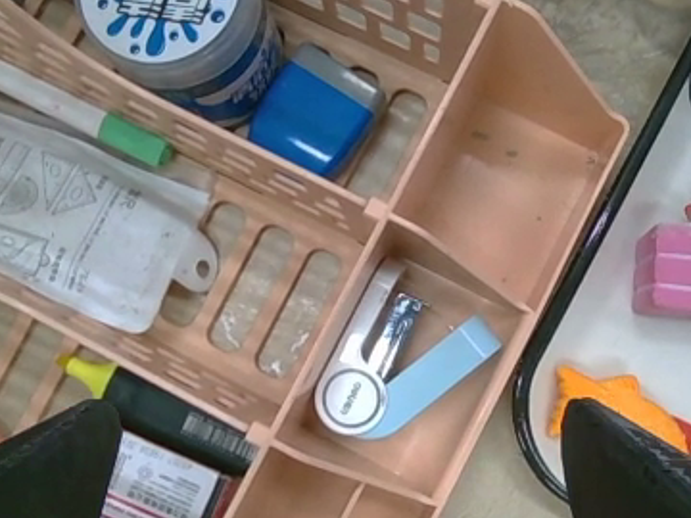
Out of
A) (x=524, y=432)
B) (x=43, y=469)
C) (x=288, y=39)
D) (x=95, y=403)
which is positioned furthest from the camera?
(x=288, y=39)

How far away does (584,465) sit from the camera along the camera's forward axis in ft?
0.421

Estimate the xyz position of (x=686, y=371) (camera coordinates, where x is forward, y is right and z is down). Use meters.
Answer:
(0.304, 0.143, 0.047)

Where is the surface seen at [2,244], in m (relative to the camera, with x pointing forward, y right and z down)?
(0.299, -0.135, -0.005)

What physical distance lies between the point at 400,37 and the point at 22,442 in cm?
23.9

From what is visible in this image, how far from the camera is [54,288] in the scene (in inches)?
11.62

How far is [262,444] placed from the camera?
0.759 feet

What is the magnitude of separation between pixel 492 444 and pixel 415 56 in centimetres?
16.8

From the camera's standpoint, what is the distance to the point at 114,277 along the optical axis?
0.299 metres

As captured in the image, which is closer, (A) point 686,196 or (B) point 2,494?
(B) point 2,494

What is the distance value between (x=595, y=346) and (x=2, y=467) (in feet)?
0.839

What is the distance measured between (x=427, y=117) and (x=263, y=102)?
0.237ft

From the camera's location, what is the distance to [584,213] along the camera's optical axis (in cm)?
28.3

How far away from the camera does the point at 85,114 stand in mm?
327

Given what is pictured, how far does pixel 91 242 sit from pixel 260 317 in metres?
0.075

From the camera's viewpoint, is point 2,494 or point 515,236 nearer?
point 2,494

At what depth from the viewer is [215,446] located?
301mm

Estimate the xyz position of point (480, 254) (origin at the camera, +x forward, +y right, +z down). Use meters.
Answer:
(0.320, 0.059, -0.002)

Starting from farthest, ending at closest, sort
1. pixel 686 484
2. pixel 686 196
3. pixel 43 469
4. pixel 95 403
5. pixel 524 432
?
pixel 686 196
pixel 524 432
pixel 95 403
pixel 43 469
pixel 686 484

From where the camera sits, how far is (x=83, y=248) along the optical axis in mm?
302

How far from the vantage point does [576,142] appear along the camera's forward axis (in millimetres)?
323

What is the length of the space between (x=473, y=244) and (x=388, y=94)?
76mm
